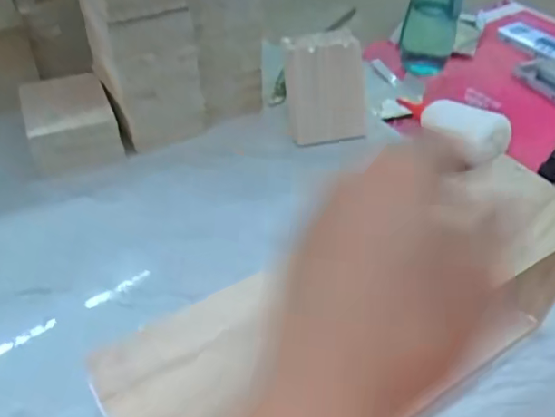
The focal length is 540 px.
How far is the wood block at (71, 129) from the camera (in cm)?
60.3
